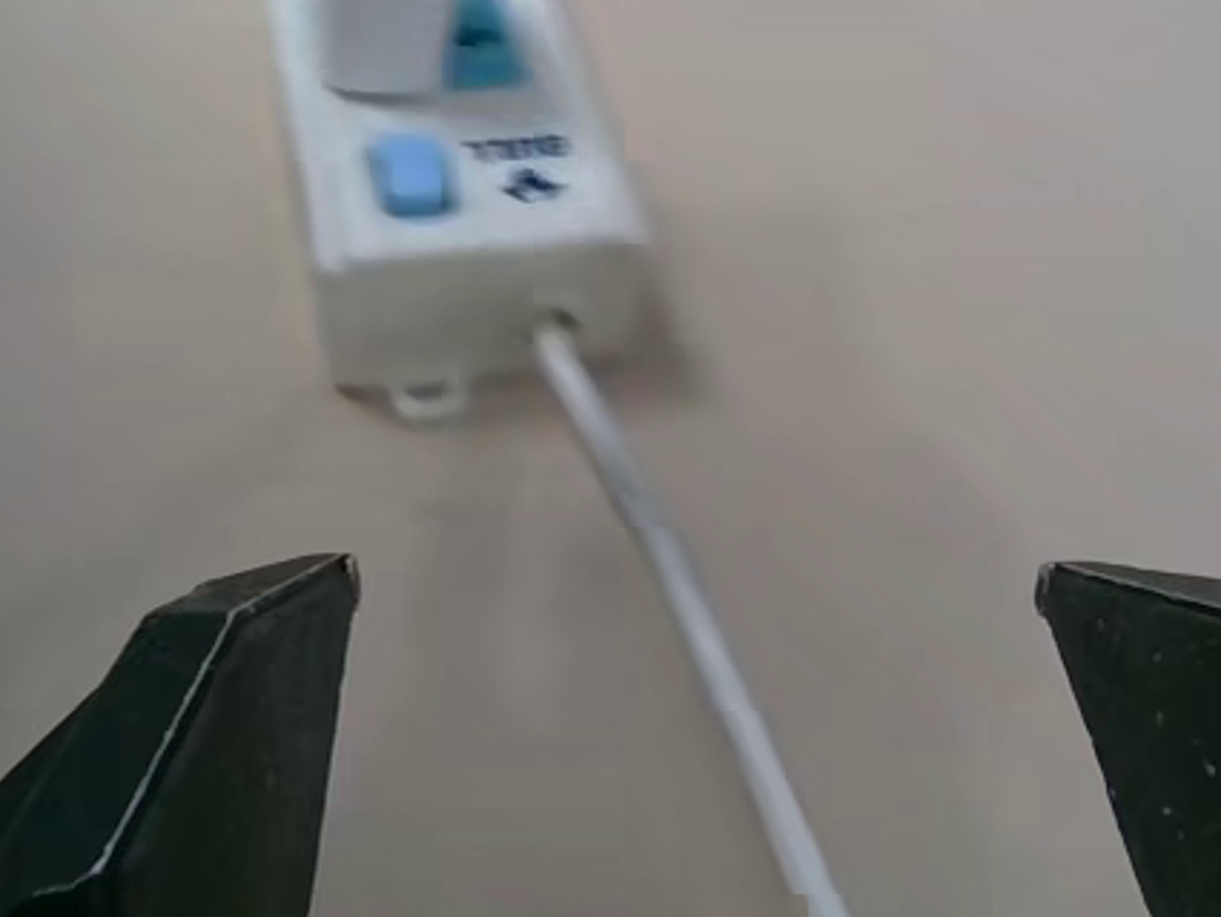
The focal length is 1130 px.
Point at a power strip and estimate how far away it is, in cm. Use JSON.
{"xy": [468, 202], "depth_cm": 19.8}
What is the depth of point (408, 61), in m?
0.202
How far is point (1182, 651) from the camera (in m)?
0.082
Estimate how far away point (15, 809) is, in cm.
6.1
